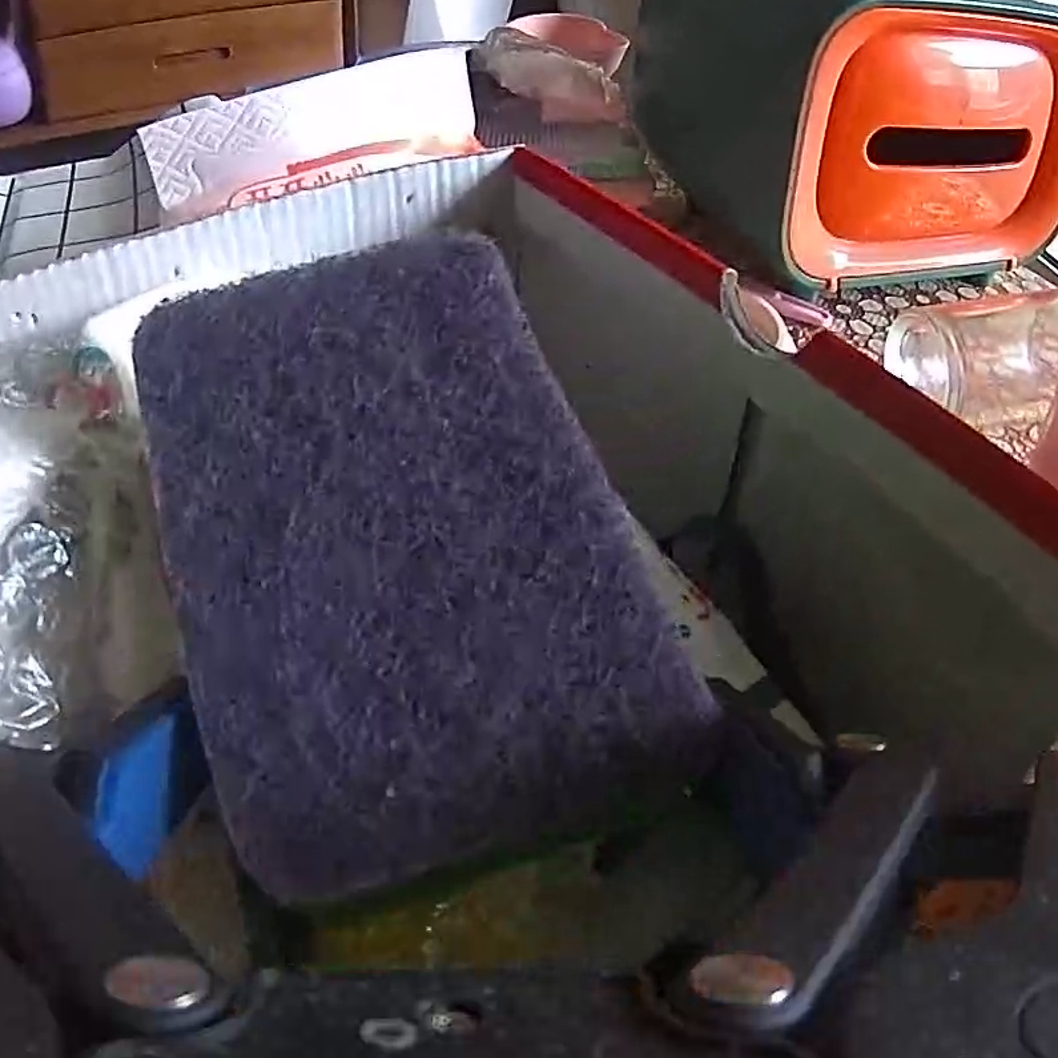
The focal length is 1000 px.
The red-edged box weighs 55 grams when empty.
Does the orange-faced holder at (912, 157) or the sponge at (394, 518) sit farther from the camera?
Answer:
The orange-faced holder.
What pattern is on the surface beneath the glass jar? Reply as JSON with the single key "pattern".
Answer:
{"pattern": "pebbles"}
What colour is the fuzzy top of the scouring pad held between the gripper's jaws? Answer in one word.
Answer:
Purple
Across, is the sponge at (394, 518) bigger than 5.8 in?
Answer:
No.
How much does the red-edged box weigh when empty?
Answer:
The red-edged box weighs 55 grams when empty.
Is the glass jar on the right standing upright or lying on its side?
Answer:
The glass jar is lying on its side.
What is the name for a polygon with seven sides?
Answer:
A heptagon
